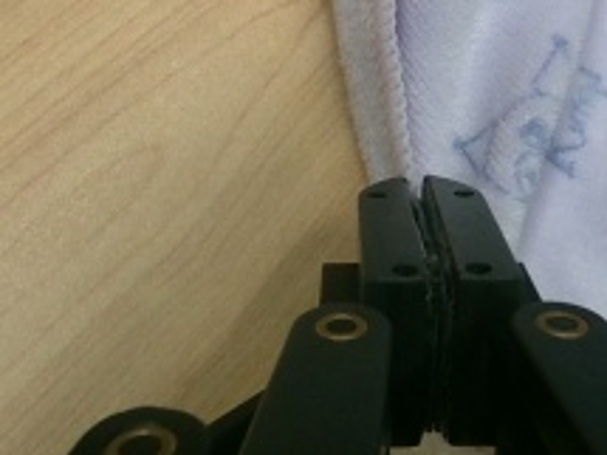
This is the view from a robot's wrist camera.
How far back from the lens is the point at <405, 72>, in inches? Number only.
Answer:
4.7
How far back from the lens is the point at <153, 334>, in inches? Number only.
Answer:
4.6
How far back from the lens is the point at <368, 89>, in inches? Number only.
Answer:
4.7
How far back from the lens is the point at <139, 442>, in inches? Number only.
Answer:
2.5
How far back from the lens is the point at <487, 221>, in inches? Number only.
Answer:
3.6
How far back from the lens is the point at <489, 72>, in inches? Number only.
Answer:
4.7
